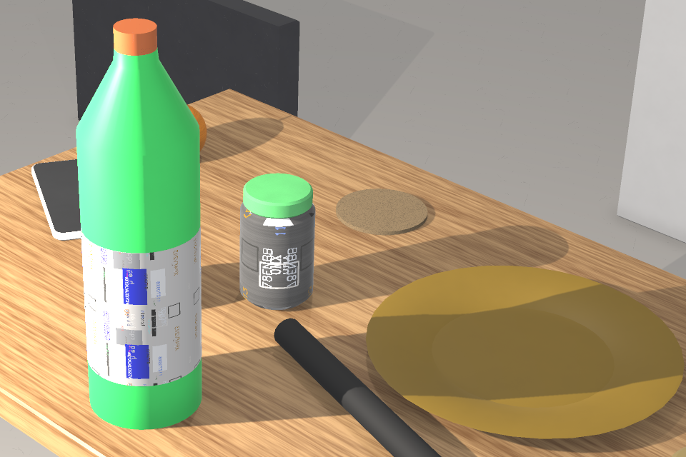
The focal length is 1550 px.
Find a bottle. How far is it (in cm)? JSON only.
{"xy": [141, 239], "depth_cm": 110.7}
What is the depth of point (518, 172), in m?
3.405
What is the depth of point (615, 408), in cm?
121.4
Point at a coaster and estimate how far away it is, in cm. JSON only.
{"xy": [381, 211], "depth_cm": 150.5}
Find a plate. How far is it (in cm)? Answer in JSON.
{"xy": [524, 352], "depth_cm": 129.4}
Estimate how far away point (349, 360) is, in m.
1.280
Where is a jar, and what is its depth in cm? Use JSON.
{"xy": [276, 241], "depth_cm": 130.7}
